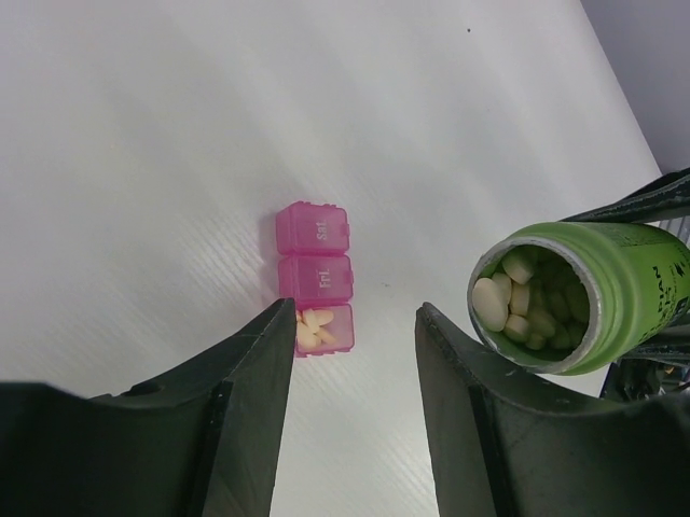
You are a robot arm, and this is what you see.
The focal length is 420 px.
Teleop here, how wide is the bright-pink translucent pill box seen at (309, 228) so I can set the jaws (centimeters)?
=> 2.9 cm.
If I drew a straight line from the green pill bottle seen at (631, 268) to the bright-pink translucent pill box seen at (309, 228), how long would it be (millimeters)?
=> 158 mm.
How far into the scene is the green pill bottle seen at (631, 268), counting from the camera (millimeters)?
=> 119 mm.
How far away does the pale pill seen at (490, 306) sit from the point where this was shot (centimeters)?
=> 13.5 cm.
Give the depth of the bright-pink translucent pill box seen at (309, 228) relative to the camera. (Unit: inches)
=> 9.3 in.
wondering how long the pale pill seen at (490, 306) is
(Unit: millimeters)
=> 18 mm.
